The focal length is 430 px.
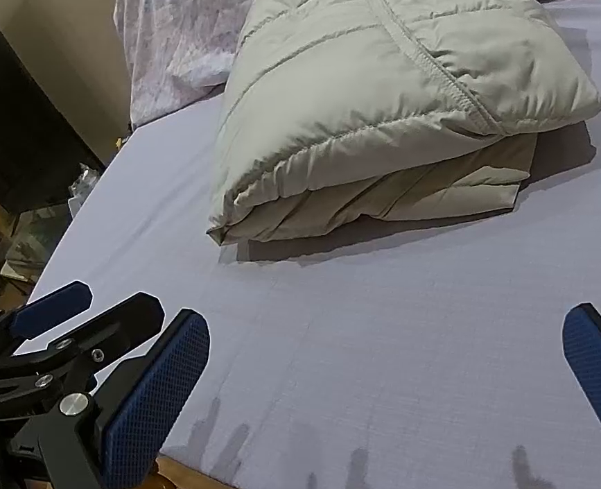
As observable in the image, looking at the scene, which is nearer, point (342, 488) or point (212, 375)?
point (342, 488)

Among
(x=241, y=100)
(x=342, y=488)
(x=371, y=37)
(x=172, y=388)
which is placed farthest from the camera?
(x=241, y=100)

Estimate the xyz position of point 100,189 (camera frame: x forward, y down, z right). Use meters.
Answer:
(0.664, -0.082, -0.342)

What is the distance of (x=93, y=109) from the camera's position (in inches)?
45.24

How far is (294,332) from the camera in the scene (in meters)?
0.295

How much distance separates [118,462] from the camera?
7.3 cm

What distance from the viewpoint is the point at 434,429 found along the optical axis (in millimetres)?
207

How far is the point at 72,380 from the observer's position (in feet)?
0.421

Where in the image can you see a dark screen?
[0,113]

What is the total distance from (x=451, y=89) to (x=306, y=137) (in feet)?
0.316

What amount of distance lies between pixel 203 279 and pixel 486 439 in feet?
0.888

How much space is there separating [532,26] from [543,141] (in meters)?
0.090

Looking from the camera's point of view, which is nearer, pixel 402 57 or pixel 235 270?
pixel 402 57

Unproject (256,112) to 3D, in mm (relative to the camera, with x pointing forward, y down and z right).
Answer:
(303, -95, -35)

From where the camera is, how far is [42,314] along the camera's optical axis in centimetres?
22.6

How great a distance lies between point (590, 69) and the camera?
0.291 meters

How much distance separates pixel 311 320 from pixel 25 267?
2.018 meters

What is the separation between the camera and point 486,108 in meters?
0.234
